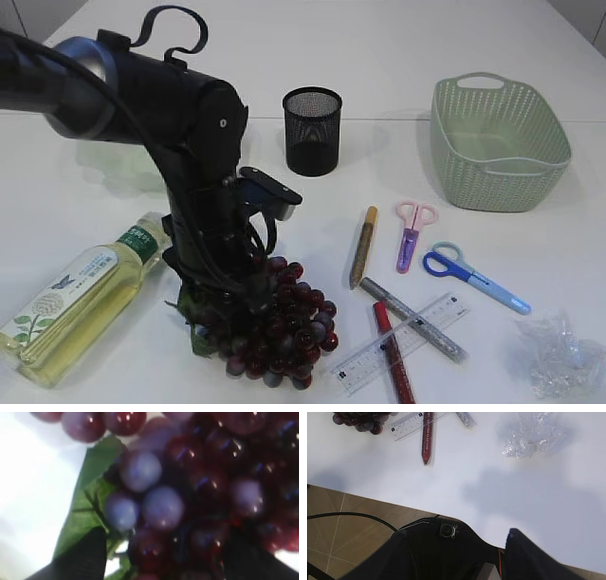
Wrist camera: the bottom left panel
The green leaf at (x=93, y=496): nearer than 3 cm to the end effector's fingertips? No.
